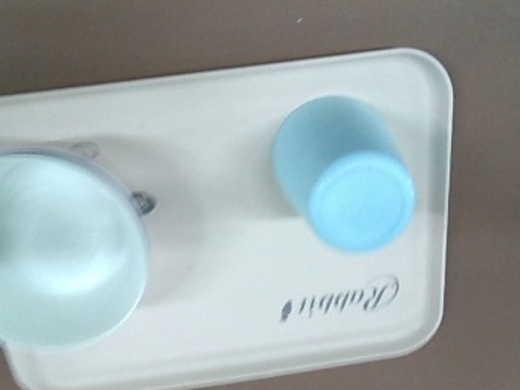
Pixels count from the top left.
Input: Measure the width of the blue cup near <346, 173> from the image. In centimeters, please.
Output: 6.1 cm, roughly.
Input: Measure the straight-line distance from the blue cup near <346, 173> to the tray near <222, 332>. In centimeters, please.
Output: It's about 18.3 cm.
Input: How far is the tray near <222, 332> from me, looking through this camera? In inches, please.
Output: Approximately 16.9 in.
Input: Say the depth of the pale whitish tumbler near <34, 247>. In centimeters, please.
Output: Depth: 36.6 cm.
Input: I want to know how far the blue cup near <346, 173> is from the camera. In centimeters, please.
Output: That's 29.1 cm.
